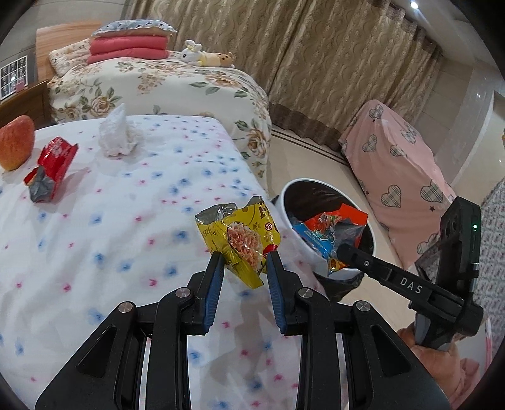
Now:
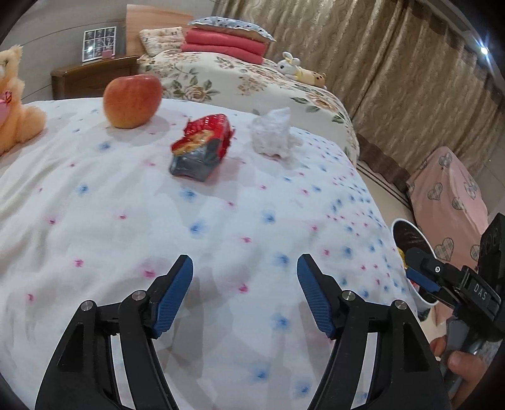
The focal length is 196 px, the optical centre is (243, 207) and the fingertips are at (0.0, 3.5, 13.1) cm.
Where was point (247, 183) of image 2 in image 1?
[86, 191]
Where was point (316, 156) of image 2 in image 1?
[176, 139]
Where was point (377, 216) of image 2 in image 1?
[247, 184]
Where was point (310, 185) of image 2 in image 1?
[151, 173]
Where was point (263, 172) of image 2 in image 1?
[104, 175]
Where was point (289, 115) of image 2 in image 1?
[122, 111]
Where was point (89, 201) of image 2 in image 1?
out of view
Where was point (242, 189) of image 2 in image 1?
[80, 198]
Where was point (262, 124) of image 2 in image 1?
[104, 128]
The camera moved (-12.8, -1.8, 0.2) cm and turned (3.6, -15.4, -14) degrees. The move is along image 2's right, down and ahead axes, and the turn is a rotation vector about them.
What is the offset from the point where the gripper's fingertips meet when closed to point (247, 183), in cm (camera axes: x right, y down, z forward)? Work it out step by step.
In image 1: (86, 191)
Lens distortion: too large to triangulate
Depth by eye ≈ 21.3 cm
Right of the camera = (x − centre x) × depth / focal length = (247 − 243) × 21.3 / 196 = 0.4 cm
Down from the camera = (y − centre y) × depth / focal length = (183 − 207) × 21.3 / 196 = -2.6 cm
From the fingertips = (right, down, depth) − fingertips = (0.4, -2.6, 21.3) − (0.0, 3.5, 13.1) = (0.4, -6.1, 8.2) cm
Is that point where the fingertips would close? no
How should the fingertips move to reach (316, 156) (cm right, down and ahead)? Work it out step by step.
In image 1: (176, 139)
Lens distortion: too large to triangulate
Depth by eye ≈ 31.4 cm
Right of the camera ≈ 12.7 cm
Down from the camera ≈ -8.8 cm
From the fingertips = (right, down, depth) − fingertips = (12.7, -8.8, 31.4) − (0.0, 3.5, 13.1) = (12.7, -12.3, 18.3) cm
Is that point where the fingertips would close? no
